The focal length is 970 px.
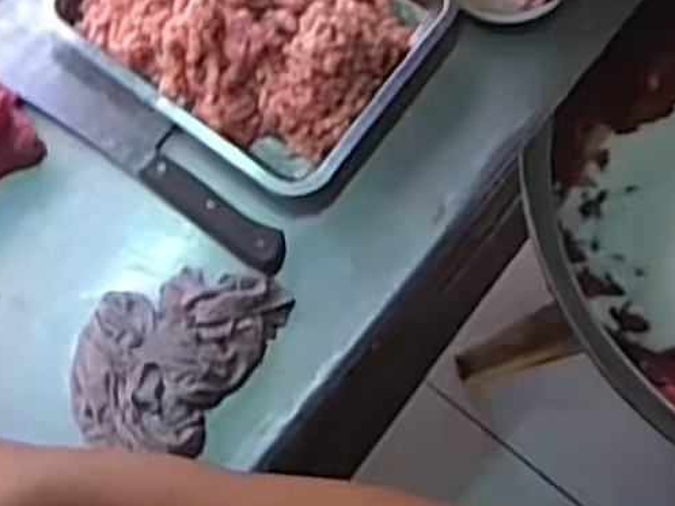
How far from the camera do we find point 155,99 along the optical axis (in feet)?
2.710

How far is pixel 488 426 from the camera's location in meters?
1.464

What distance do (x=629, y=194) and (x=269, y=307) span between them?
17.45 inches

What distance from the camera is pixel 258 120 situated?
83.3 cm

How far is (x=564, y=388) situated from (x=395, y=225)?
26.74 inches

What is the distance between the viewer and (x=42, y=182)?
2.690 ft

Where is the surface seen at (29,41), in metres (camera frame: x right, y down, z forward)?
(-0.282, -0.193, 0.860)

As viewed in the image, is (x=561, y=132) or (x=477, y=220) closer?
(x=561, y=132)

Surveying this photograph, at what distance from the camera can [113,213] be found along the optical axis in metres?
0.817

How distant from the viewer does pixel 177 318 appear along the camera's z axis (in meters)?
0.782

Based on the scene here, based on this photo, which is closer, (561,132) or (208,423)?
(208,423)

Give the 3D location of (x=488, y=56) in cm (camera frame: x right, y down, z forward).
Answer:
(13.7, -18.1, 88.9)

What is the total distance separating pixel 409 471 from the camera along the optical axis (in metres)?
1.457

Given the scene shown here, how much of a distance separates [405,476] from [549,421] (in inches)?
8.73

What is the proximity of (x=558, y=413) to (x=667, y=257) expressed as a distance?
0.489 meters

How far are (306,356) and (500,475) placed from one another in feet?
2.411

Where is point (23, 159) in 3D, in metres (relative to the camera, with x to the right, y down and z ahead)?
(-0.269, -0.080, 0.813)

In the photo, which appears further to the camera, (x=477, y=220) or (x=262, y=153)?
(x=477, y=220)

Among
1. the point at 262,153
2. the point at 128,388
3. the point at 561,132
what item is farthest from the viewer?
the point at 561,132

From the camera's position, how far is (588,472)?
1432 millimetres

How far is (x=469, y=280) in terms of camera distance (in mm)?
1466

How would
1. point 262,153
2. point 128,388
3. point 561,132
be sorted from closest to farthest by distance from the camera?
point 128,388
point 262,153
point 561,132

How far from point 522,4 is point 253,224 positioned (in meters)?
0.323
